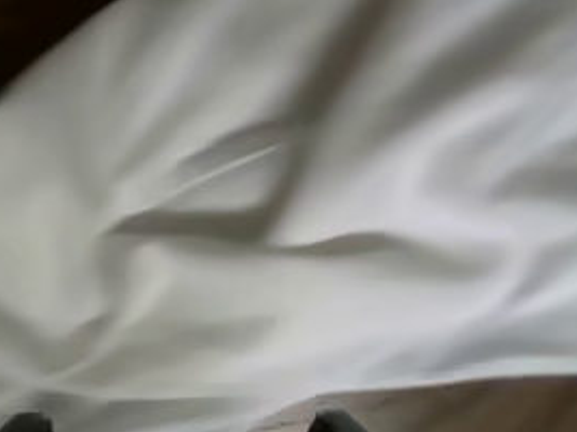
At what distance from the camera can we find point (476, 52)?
0.705ft

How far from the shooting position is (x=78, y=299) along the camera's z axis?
0.675 feet

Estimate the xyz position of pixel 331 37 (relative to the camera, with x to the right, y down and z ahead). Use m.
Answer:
(0.012, -0.053, 0.213)

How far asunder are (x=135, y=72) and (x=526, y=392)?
7.20 inches

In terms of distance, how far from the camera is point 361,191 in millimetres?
213

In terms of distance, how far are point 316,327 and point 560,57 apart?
109 mm

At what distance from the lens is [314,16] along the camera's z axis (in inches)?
8.37

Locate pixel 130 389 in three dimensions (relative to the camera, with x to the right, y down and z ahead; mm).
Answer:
(-51, 56, 221)

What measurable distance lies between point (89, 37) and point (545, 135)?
0.140m

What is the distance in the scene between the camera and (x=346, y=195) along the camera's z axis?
0.213 meters

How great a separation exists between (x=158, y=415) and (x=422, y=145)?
0.120m

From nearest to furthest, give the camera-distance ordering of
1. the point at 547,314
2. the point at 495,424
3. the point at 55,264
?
the point at 55,264 → the point at 547,314 → the point at 495,424

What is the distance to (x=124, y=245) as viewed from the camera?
0.205m

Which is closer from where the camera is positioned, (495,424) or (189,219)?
(189,219)

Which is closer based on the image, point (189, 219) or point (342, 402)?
point (189, 219)

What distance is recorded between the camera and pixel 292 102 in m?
0.212

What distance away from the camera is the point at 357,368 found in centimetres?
23.8

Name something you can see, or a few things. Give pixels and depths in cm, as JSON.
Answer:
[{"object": "white T-shirt", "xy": [351, 178], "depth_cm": 21.2}]
